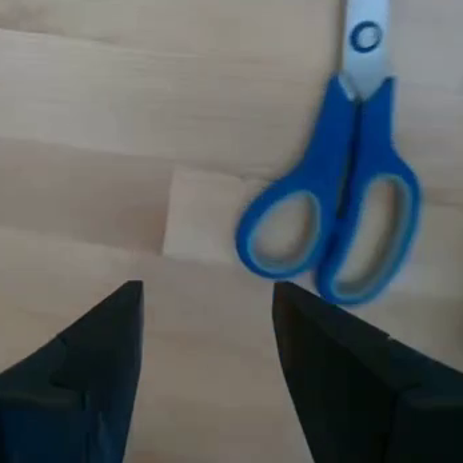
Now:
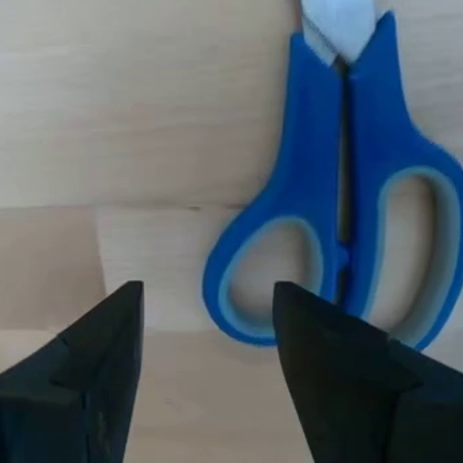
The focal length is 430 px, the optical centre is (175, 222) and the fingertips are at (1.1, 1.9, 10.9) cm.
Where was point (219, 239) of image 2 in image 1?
[255, 200]
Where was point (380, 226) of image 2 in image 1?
[361, 208]
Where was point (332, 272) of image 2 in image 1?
[324, 236]
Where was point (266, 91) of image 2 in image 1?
[306, 108]
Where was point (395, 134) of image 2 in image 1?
[382, 151]
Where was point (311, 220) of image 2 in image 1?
[318, 197]
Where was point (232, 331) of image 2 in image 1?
[253, 266]
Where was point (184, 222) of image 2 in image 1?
[233, 184]
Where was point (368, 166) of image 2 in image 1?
[362, 168]
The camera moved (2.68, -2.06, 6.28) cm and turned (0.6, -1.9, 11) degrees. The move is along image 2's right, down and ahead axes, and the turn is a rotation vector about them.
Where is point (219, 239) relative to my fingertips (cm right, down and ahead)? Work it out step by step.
Same point in image 1: (255, 200)
Lens distortion: small
With the camera's turn undone = (255, 200) rotated by (-0.6, 1.9, -11) degrees = (264, 188)
Parallax in y = 188 - 239 = -51 px
Pixels from centre = 188 - 222 = -34 px
Depth = (focal length · move down - pixels from centre · move ahead) / parallax = (430 · (-2.06) - (-34) · 6.28) / (-51) = (-885.8 - (-213.52)) / (-51) = -672.28 / (-51) = 13.2 cm
Right of the camera = (x - centre x) · depth / focal length = (219 - 175) · 13.2 / 430 = 1.4 cm
Down from the camera = (y - centre y) · depth / focal length = (239 - 222) · 13.2 / 430 = 0.5 cm
Offset = (right, down, depth) - fingertips = (1.4, 0.5, 13.2) - (1.1, 1.9, 10.9) = (0.3, -1.4, 2.3) cm
Between the fingers? no
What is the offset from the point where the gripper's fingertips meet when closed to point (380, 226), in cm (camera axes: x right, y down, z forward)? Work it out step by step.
Same point in image 1: (361, 208)
Lens distortion: small
With the camera's turn undone = (361, 208) rotated by (-0.6, 1.9, -11) degrees = (372, 175)
Parallax in y = 175 - 226 = -51 px
Pixels from centre = 175 - 222 = -47 px
Depth = (focal length · move down - pixels from centre · move ahead) / parallax = (430 · (-2.06) - (-47) · 6.28) / (-51) = (-885.8 - (-295.16)) / (-51) = -590.64 / (-51) = 11.6 cm
Right of the camera = (x - centre x) · depth / focal length = (380 - 175) · 11.6 / 430 = 5.5 cm
Down from the camera = (y - centre y) · depth / focal length = (226 - 222) · 11.6 / 430 = 0.1 cm
Offset = (right, down, depth) - fingertips = (5.5, 0.1, 11.6) - (1.1, 1.9, 10.9) = (4.4, -1.8, 0.7) cm
Between the fingers? maybe
